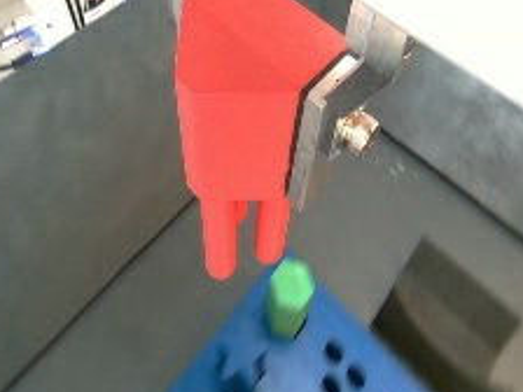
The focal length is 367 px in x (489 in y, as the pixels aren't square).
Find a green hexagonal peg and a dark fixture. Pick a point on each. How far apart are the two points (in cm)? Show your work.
Green hexagonal peg: pixel (288, 299), depth ~ 33.6 cm
Dark fixture: pixel (453, 323), depth ~ 42.6 cm
Gap in the image plane ~ 21.4 cm
Depth gap = 42.6 - 33.6 = 9.0 cm
Straight-line distance = sqrt(gap in the image plane**2 + depth gap**2) = sqrt(21.4**2 + 9.0**2) = 23.2 cm
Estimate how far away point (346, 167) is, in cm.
54.3
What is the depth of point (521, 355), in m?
0.415
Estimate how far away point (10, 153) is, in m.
0.382
